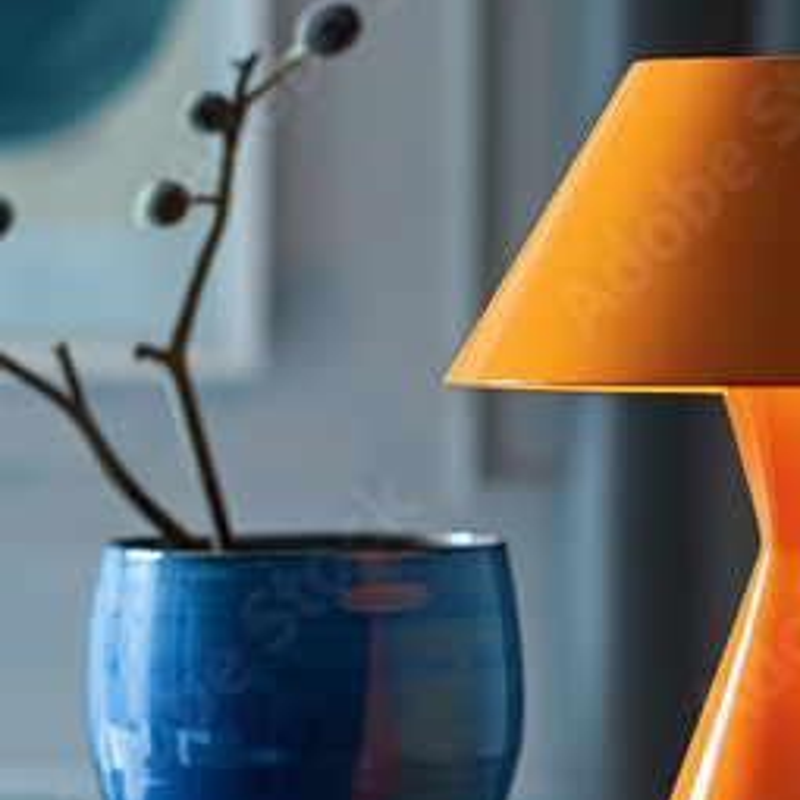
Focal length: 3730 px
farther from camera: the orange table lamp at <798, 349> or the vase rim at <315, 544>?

The vase rim.

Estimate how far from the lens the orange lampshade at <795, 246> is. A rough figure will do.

1.3 meters.

